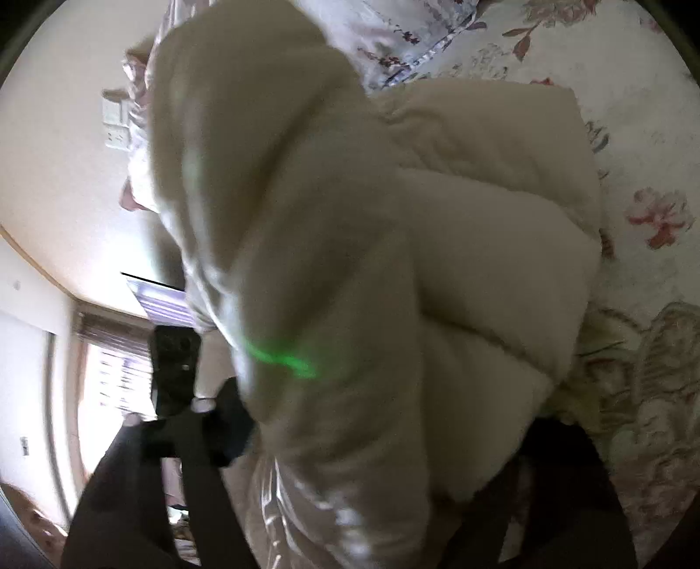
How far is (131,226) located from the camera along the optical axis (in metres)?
0.706

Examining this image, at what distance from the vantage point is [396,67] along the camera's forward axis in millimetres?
177

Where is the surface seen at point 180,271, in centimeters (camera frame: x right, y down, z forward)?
(-67.6, -5.7, 91.7)

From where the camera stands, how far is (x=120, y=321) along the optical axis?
8.730 ft

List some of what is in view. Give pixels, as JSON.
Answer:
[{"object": "bedspread", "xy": [648, 131]}]

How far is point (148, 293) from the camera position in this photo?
3.047ft

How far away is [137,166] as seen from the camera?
1.227 feet

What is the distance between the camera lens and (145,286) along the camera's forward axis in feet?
2.818

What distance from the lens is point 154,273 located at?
868 mm

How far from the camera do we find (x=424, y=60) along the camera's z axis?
157 millimetres
